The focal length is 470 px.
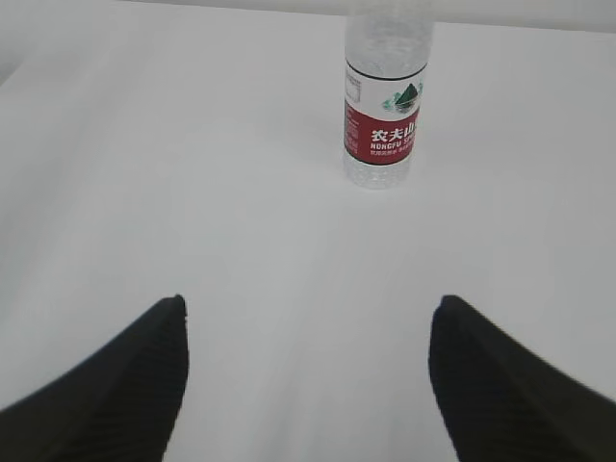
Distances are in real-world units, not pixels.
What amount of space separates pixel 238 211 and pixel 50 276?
0.545ft

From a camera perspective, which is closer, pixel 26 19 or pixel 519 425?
pixel 519 425

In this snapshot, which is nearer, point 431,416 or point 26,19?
point 431,416

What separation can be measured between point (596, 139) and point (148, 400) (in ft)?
1.68

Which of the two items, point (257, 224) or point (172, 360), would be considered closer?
point (172, 360)

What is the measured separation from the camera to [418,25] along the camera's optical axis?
1.086ft

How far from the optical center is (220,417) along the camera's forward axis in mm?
327

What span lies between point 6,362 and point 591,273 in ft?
1.51

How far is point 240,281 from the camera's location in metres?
0.39

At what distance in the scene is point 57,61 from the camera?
0.59 m

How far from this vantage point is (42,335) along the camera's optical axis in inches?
14.54

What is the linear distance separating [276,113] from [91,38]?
0.29 metres

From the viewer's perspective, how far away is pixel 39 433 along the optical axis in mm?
65

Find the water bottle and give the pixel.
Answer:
(382, 107)

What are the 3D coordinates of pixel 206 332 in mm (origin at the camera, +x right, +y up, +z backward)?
(-80, -91, -365)

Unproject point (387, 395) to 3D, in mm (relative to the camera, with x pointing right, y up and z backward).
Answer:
(54, -126, -331)

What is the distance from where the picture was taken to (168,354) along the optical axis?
0.10 meters

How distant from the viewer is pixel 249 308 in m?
0.38
